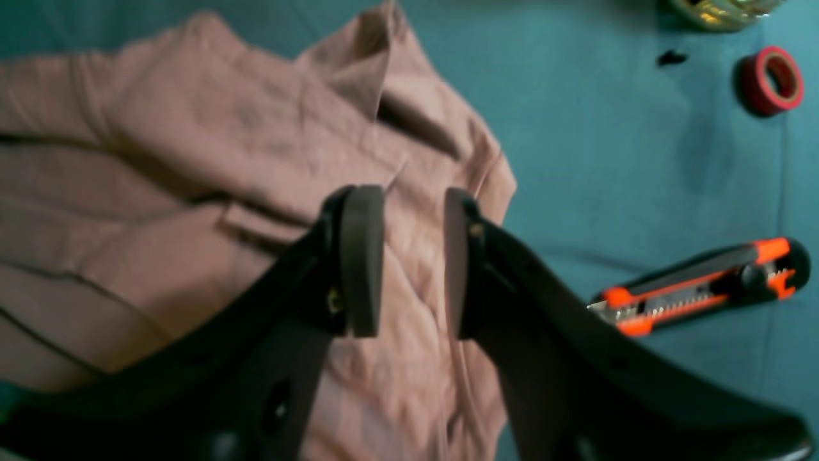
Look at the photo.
### How wide is the red tape roll where the fingers would close on it?
4 cm

### Which is farther from the spot the photo was taken from, the red tape roll or the wrinkled shirt?
the red tape roll

### Report the point-to-point distance between the orange box cutter near column 698, row 288 and the red tape roll near column 771, row 79.
17 cm

